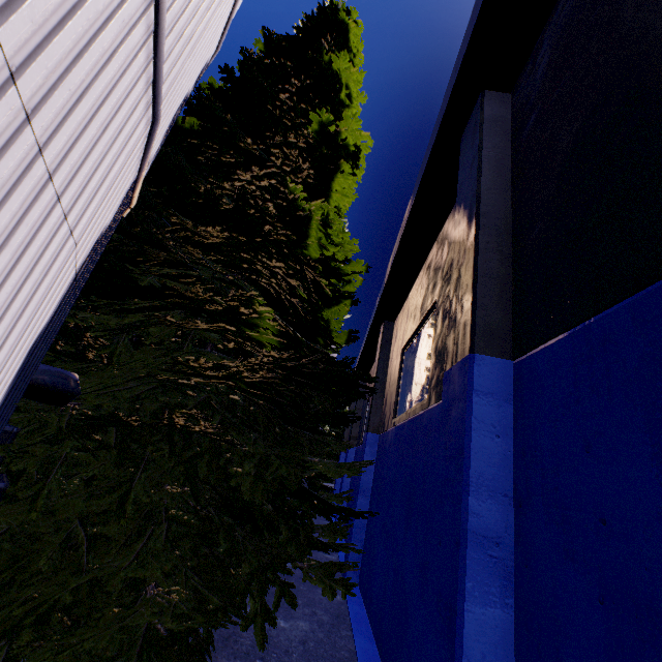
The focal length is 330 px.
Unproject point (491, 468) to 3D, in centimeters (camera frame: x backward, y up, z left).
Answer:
(-349, -145, -170)

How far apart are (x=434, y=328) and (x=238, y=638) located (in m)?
7.69

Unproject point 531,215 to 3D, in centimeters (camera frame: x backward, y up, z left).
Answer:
(-419, 146, -253)

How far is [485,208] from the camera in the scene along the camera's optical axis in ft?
15.8

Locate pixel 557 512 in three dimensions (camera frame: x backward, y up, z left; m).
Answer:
(-2.74, -1.50, -1.87)

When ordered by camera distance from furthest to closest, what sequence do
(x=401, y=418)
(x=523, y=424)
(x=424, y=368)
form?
(x=401, y=418) → (x=424, y=368) → (x=523, y=424)

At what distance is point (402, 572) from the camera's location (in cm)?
659

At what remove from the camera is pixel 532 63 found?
511cm

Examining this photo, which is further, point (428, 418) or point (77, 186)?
point (428, 418)

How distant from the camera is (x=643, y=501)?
2035 millimetres

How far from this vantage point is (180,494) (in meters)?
4.52

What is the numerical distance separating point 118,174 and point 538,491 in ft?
14.6

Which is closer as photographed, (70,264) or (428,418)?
(70,264)

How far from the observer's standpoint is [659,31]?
8.71 feet

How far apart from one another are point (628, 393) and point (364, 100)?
467 inches

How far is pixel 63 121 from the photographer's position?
1.59 meters

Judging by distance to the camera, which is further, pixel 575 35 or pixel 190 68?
pixel 575 35

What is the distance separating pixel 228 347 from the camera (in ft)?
22.7

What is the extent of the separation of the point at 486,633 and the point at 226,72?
31.5 ft

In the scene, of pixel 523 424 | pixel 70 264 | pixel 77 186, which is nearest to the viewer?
pixel 77 186

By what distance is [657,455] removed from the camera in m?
2.01

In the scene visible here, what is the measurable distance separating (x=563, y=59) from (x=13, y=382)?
668cm

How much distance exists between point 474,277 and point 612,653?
3.59 meters
